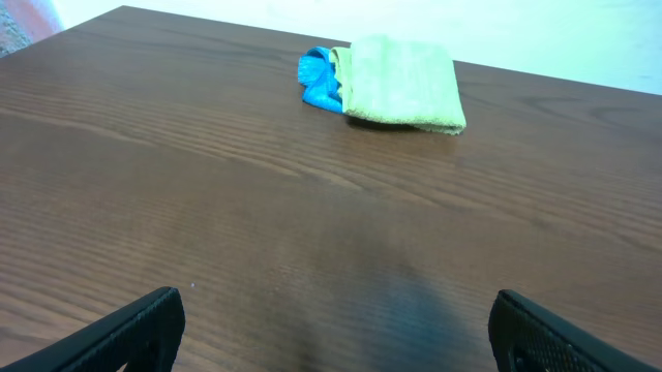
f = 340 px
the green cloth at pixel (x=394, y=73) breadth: 14.5cm
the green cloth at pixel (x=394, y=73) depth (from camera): 38.9cm
